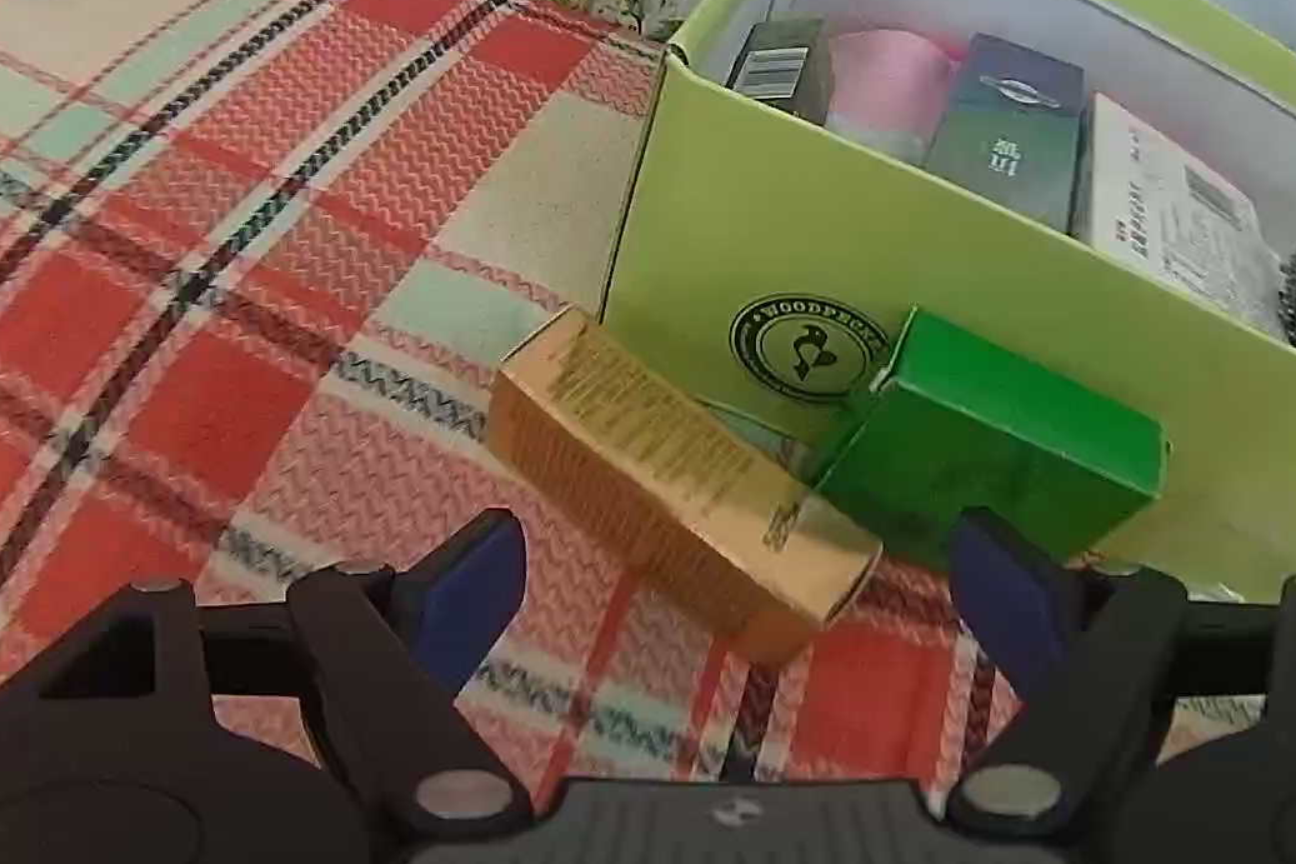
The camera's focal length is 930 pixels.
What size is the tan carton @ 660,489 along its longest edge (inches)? 3.1in
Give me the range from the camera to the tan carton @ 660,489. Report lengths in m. 0.169m
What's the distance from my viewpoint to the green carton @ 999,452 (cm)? 17.0cm
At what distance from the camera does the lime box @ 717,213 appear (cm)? 17.6cm
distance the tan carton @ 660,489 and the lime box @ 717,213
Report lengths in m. 0.053m
